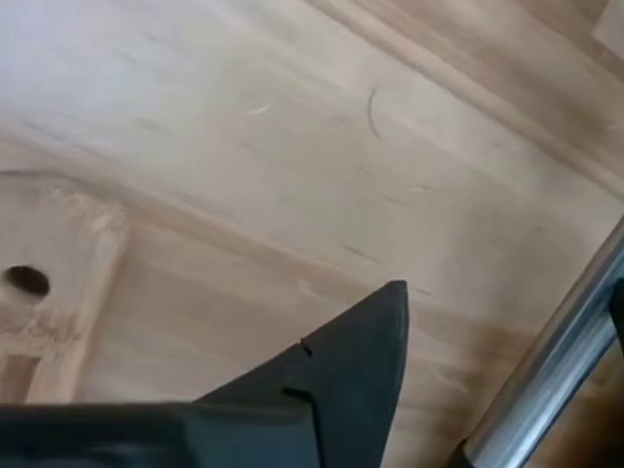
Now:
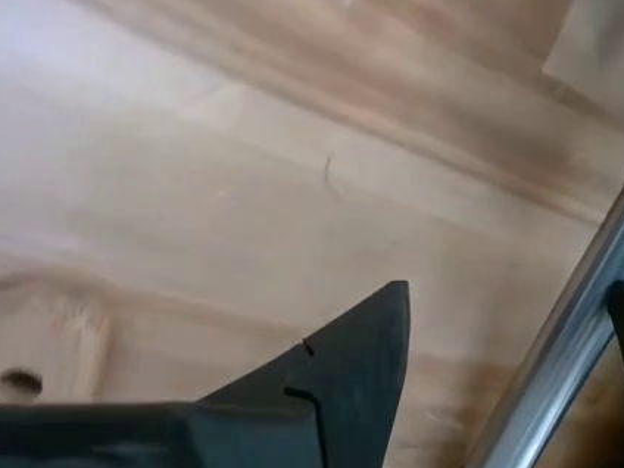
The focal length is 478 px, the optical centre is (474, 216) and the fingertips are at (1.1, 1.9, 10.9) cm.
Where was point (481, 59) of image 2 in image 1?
[537, 13]
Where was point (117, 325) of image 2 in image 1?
[135, 234]
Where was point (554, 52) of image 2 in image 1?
[604, 18]
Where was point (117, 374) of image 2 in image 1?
[128, 287]
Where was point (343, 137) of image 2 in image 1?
[390, 70]
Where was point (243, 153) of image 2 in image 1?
[289, 72]
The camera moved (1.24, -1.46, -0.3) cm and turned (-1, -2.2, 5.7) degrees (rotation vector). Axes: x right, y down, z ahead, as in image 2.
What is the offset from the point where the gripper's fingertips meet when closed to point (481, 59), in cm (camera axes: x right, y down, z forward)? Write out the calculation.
Same point in image 1: (537, 13)
Lens distortion: small
Corrected for the turn = (537, 13) rotated by (1, 2.2, -5.7) degrees = (535, -4)
Shift in y = -4 - 59 = -63 px
Pixels from centre = -4 - 216 = -220 px
Depth = (focal length × move down - pixels from centre × move ahead) / shift = (478 × (-1.46) - (-220) × (-0.3)) / (-63) = (-697.88 - 66) / (-63) = -763.88 / (-63) = 12.1 cm
Right of the camera = (x - centre x) × depth / focal length = (481 - 474) × 12.1 / 478 = 0.2 cm
Down from the camera = (y - centre y) × depth / focal length = (59 - 216) × 12.1 / 478 = -4.0 cm
Offset = (right, down, depth) - fingertips = (0.2, -4.0, 12.1) - (1.1, 1.9, 10.9) = (-0.9, -5.9, 1.2) cm
Would closing now pinch that exact spot? no
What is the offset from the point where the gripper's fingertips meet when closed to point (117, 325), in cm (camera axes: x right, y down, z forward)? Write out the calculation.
Same point in image 1: (135, 234)
Lens distortion: small
Corrected for the turn = (135, 234) rotated by (1, 2.2, -5.7) degrees = (165, 257)
Shift in y = 257 - 325 = -68 px
Pixels from centre = 257 - 216 = 41 px
Depth = (focal length × move down - pixels from centre × move ahead) / shift = (478 × (-1.46) - 41 × (-0.3)) / (-68) = (-697.88 - (-12.3)) / (-68) = -685.58 / (-68) = 10.1 cm
Right of the camera ≈ -7.7 cm
Down from the camera ≈ 2.3 cm
Offset = (right, down, depth) - fingertips = (-7.7, 2.3, 10.1) - (1.1, 1.9, 10.9) = (-8.8, 0.4, -0.8) cm
Would closing now pinch that exact spot? no
